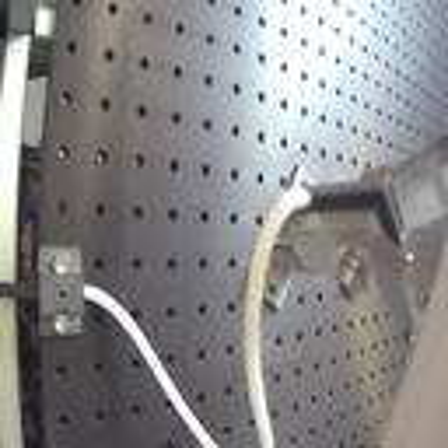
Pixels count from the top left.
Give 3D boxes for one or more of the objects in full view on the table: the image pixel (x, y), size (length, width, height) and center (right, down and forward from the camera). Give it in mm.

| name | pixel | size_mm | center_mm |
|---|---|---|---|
| gray metal clamp block | [61, 292] | [38, 24, 19] | [-92, 28, 190] |

